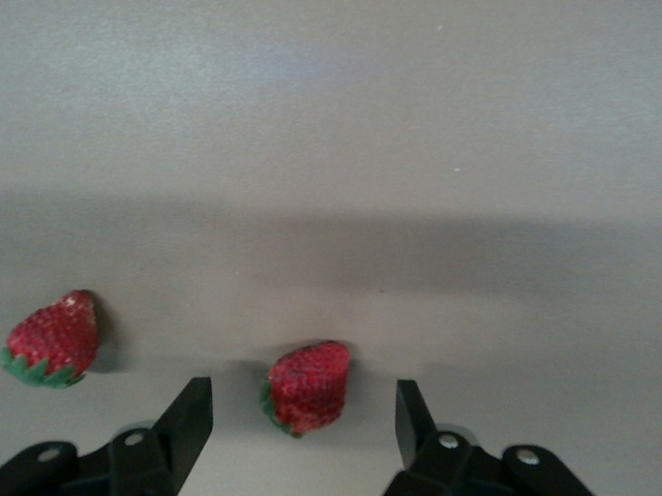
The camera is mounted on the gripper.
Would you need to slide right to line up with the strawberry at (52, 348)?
no
